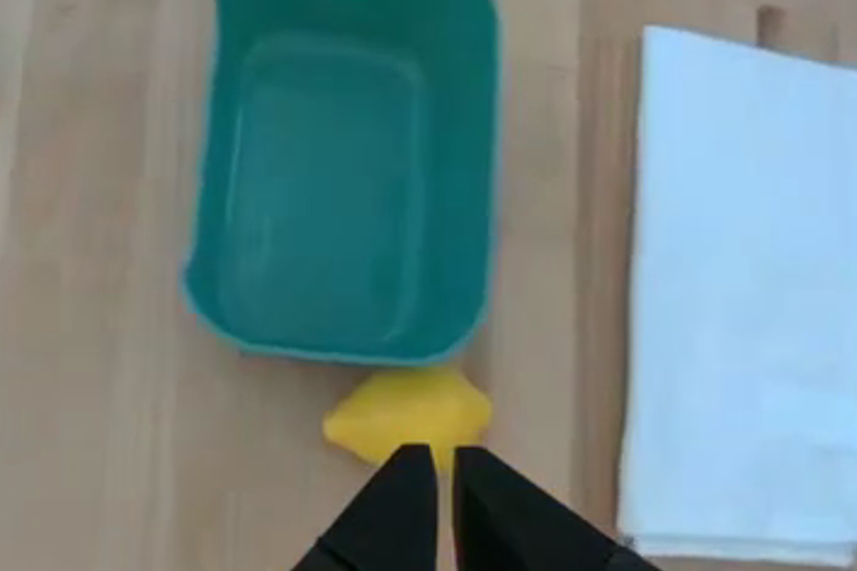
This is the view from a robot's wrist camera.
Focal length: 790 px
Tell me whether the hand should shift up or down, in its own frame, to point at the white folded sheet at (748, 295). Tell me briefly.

The gripper should go down.

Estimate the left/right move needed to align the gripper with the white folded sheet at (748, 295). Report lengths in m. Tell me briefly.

0.153m to the right, more or less.

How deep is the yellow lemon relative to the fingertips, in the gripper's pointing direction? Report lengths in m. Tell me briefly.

It's 0.157m.

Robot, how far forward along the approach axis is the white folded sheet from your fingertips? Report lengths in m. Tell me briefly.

Roughly 0.238m.

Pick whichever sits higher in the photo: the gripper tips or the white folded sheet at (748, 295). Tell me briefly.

In the photo, the white folded sheet at (748, 295) appears higher than the gripper tips.

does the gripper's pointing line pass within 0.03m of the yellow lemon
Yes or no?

No.

